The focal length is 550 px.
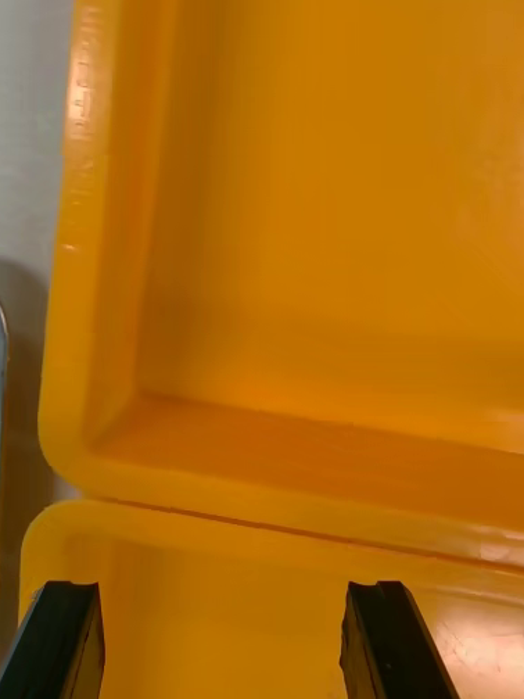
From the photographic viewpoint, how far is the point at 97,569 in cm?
27.4

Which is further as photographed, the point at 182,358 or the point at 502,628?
the point at 502,628

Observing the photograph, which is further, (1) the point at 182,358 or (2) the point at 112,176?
(1) the point at 182,358

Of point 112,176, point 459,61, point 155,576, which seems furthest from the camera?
point 155,576

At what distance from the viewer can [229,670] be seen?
0.30 meters

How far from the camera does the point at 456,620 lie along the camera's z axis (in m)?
0.29

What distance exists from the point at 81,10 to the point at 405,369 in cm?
19.3

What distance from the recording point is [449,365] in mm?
256

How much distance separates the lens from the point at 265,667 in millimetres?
297

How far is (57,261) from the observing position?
183 millimetres

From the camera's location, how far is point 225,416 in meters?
0.25

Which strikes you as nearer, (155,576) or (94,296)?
(94,296)

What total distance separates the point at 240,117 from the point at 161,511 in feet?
0.54

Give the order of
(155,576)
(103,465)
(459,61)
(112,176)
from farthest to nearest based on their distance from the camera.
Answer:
(155,576) > (459,61) > (103,465) > (112,176)

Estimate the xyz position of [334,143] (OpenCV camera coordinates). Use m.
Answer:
(0.031, -0.088, 0.234)

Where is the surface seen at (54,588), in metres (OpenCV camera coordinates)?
(-0.039, 0.045, 0.101)

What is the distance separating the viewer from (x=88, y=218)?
0.18m

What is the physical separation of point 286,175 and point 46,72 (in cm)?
11.5

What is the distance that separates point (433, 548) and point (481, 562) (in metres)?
0.02

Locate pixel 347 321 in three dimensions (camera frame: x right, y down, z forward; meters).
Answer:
(0.038, -0.013, 0.252)

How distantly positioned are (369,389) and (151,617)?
0.17 m

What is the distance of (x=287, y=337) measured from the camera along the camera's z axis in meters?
0.26

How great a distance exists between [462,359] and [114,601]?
216 millimetres
